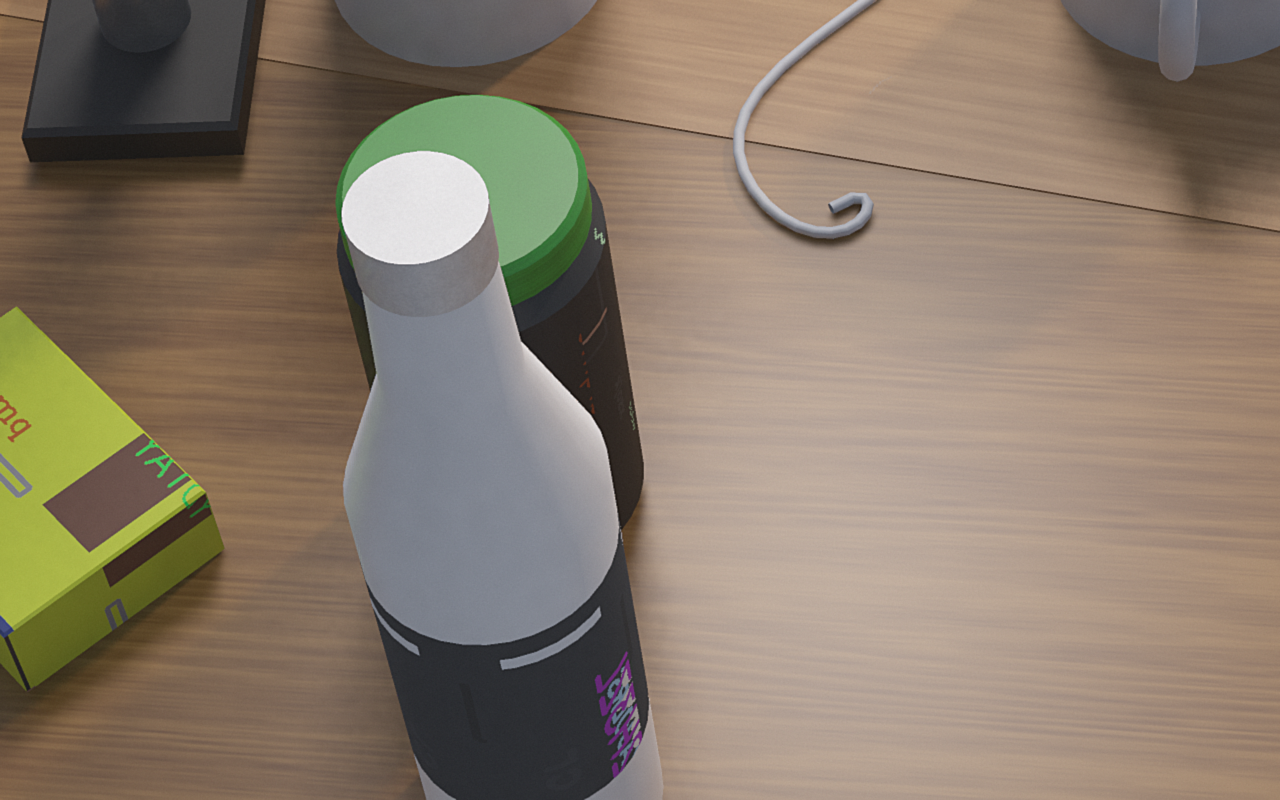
Which object has the greater depth, the box at <81, 510> or the bottle at <486, 516>? Answer in a sentence.
I'd go with the box.
how far away is the surface at <862, 138> from the camera in this shot
Tell me briefly.
100.6 cm.
I'd like the distance from the camera to the surface at <207, 123>. Tell me briefly.
About 101.4 cm from the camera.
Camera-to-surface at <611, 458> range? Answer in a sentence.
Its depth is about 89.8 cm.
